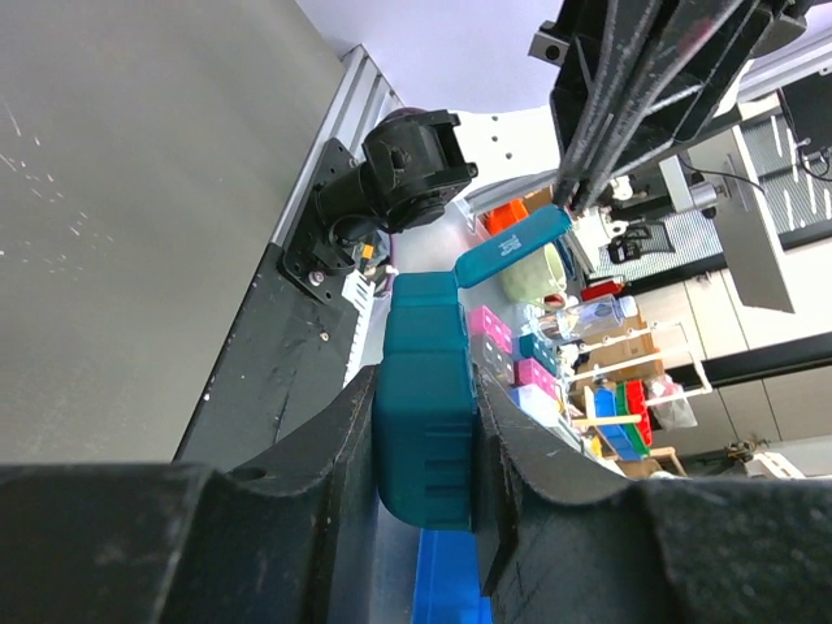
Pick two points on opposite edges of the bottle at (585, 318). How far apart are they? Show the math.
Actual size ≈ 5.5 cm
Endpoints: (581, 303), (591, 334)
Size in the image = √((591 − 581)² + (334 − 303)²) = 33 px
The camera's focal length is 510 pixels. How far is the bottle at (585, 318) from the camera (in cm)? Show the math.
Distance = focal length × actual size / size in the image = 510 × 5.5 / 33 = 85.0 cm
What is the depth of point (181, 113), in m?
0.39
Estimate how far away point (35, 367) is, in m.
0.26
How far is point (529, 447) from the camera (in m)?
0.09
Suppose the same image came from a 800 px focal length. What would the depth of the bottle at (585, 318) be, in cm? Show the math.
Distance = focal length × actual size / size in the image = 800 × 5.5 / 33 = 133.3 cm
